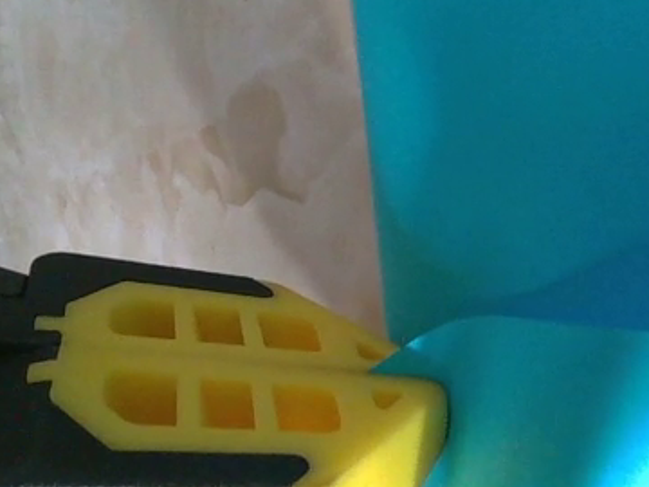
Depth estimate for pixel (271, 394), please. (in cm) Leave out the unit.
10.7
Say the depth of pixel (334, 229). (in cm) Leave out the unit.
14.7
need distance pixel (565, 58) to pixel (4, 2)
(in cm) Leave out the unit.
27.3
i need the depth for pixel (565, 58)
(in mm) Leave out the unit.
96
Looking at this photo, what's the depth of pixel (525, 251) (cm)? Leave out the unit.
10.7
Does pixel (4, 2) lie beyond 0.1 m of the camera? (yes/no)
yes
